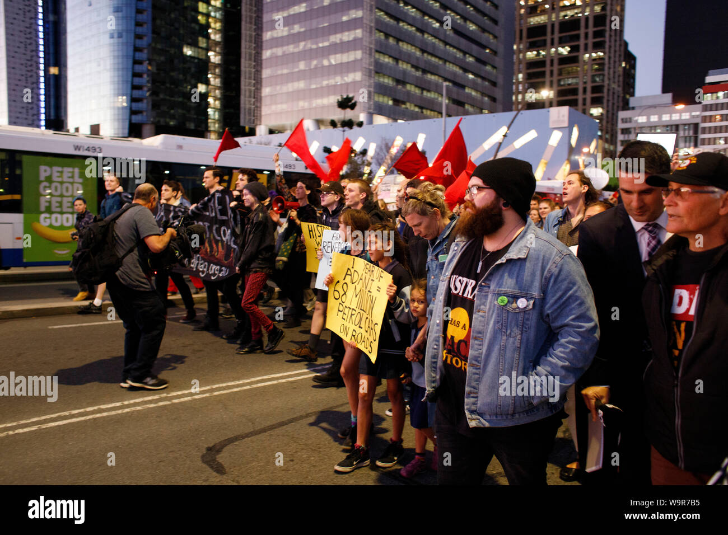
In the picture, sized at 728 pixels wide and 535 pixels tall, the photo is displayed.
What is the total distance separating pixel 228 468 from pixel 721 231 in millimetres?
3271

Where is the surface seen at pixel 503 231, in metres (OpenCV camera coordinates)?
(0.63, -0.16, 2.43)

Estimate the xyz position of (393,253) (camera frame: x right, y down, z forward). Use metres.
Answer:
(0.23, -0.11, 4.07)

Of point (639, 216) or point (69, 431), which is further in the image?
point (69, 431)

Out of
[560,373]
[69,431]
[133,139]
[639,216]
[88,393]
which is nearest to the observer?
[560,373]

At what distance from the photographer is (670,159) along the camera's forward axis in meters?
2.72

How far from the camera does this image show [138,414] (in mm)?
4797

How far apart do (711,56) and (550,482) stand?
455 centimetres

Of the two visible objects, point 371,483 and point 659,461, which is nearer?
point 659,461

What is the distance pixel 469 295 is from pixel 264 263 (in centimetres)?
483

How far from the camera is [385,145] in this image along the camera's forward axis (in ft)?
202

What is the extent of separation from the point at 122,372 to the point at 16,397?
0.96m

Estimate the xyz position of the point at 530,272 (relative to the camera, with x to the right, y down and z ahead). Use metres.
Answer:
(0.71, 0.02, 2.28)

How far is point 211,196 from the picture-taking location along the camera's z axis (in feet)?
27.4

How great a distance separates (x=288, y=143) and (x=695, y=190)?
7506mm

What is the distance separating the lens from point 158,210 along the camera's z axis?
382 inches

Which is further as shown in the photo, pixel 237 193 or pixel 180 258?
pixel 237 193

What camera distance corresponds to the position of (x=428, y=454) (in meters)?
4.21

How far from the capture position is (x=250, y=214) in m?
7.23

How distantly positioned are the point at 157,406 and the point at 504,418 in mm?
3845

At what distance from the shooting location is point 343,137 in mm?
64312

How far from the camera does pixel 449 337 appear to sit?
2557 millimetres

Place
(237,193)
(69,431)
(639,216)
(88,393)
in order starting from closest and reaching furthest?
(639,216)
(69,431)
(88,393)
(237,193)
